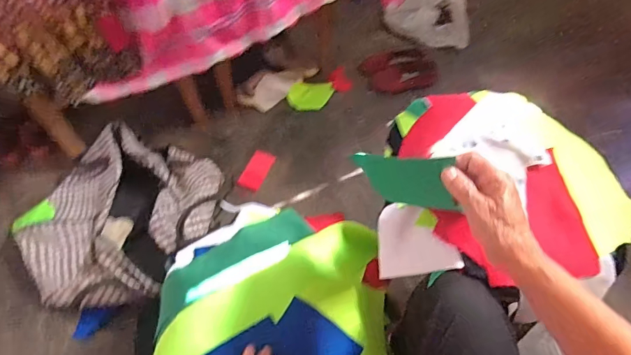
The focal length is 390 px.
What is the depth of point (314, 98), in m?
1.352
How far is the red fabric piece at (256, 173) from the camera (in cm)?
119.4
